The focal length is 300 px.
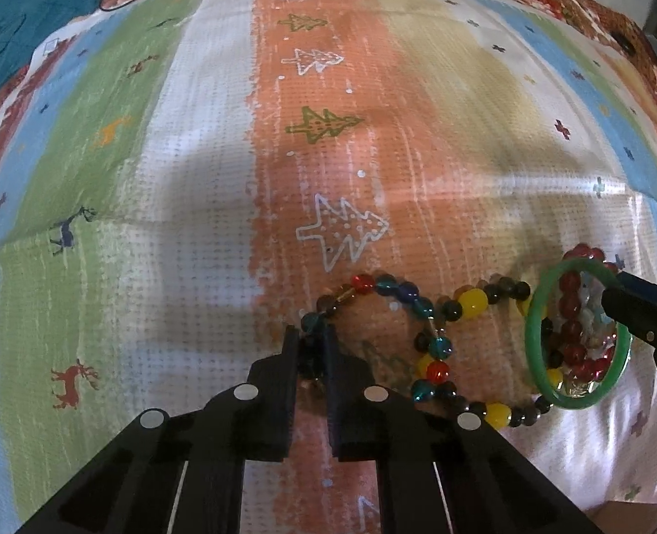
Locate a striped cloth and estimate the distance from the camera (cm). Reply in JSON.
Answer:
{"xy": [206, 185], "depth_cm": 13.4}

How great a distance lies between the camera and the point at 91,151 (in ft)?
0.463

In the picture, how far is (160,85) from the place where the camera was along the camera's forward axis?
161mm

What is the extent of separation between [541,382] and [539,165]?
0.130 meters

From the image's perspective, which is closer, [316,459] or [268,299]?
[316,459]

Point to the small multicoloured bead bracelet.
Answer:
(383,285)

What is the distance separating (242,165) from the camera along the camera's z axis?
0.458 ft

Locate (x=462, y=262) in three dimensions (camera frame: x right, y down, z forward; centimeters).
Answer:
(6.3, -0.2, 13.2)

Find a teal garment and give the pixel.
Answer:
(24, 27)

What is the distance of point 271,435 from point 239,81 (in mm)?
193

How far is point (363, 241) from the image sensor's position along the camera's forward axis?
0.132 m

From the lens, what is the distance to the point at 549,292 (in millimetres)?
122

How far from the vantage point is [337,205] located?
0.448 ft

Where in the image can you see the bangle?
(536,332)

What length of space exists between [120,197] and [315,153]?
0.347ft

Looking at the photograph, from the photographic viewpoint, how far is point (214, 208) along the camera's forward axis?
130mm

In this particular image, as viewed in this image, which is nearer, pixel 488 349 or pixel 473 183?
pixel 488 349

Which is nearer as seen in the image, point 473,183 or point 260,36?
point 473,183

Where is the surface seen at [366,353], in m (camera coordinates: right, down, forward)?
(0.015, 0.034, 0.117)

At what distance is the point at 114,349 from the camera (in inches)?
4.12

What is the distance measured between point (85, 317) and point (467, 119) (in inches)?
9.47
